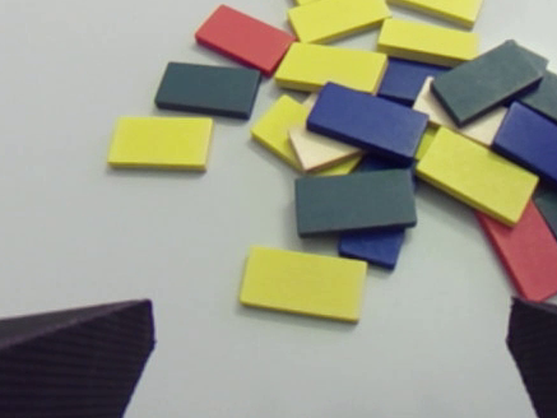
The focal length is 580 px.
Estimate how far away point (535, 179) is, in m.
0.205
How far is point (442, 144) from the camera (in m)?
0.213
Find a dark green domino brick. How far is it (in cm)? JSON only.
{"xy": [207, 89], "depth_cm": 23.5}
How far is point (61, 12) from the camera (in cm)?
26.8
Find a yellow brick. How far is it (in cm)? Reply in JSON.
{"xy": [309, 284], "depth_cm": 19.8}
